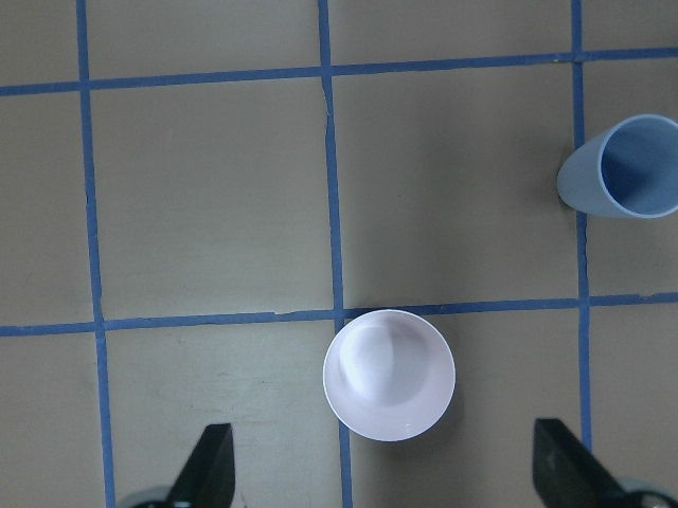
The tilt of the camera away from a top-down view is 2°.
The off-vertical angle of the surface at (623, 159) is 11°.
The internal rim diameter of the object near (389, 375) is 11.2 cm.
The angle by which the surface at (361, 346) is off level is 6°.
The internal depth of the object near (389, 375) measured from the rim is 4.1 cm.
